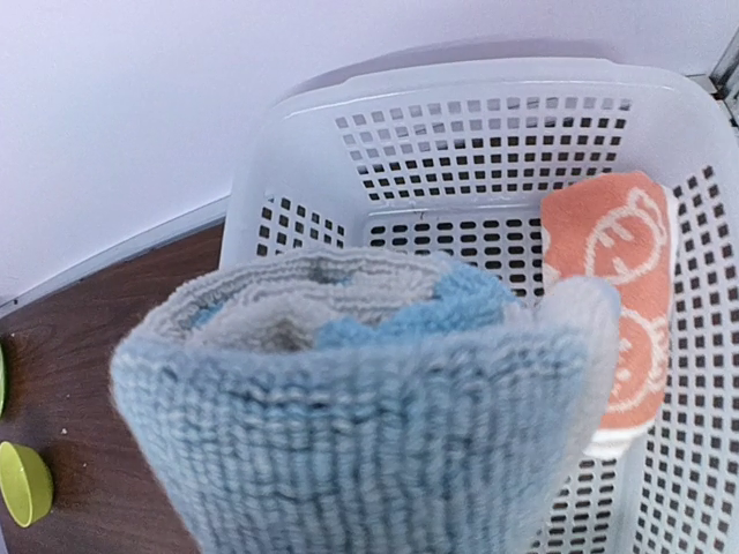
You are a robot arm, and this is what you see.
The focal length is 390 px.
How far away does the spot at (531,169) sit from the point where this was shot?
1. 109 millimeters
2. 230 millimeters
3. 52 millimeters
2.
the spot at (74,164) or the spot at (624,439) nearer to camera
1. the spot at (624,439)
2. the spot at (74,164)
1.
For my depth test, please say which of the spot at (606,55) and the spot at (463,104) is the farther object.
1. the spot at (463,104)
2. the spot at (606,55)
2.
